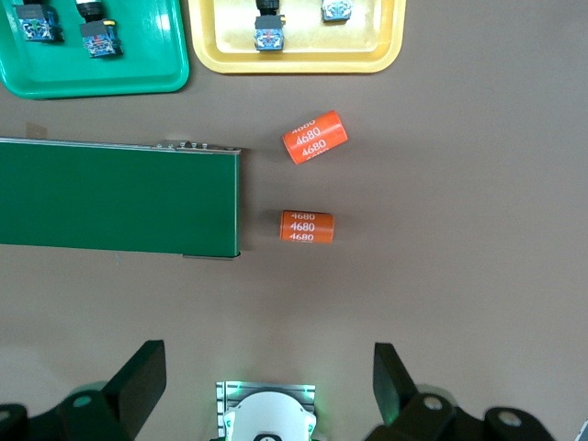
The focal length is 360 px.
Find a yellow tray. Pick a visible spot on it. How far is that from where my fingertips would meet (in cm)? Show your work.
Where the fingertips would meet: at (272, 351), depth ~ 16.4 cm
Yellow tray: at (362, 45), depth ~ 47.2 cm
Ahead = object depth - fingertip depth = 47.2 - 16.4 = 30.8 cm
Right of the fingertips ~ 9.9 cm
Down from the fingertips ~ -29.6 cm
Straight-line distance = sqrt(ahead**2 + right**2 + down**2) = sqrt(30.8**2 + 9.9**2 + (-29.6)**2) = 43.8 cm
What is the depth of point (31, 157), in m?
0.460
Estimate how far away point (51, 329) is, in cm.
65.6
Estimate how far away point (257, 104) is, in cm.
50.3
